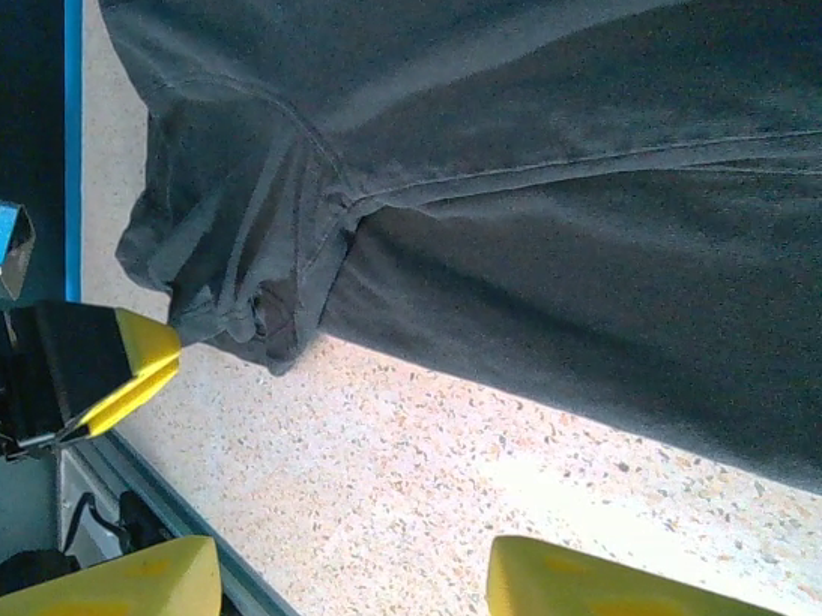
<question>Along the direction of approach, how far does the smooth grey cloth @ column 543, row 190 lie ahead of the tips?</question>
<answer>15.8 centimeters</answer>
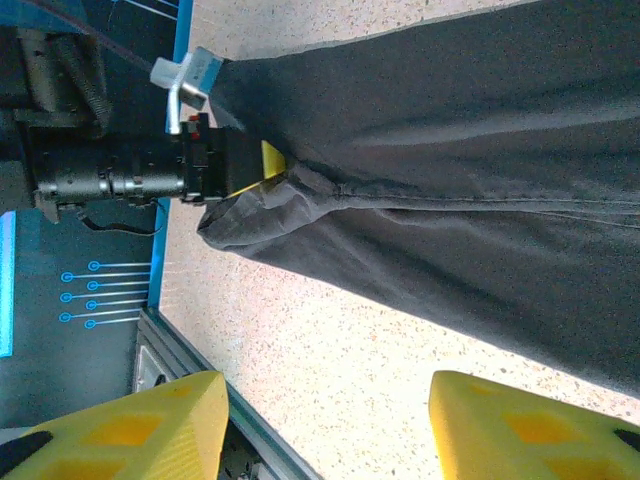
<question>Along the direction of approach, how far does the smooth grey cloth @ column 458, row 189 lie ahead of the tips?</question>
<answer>20.0 centimeters</answer>
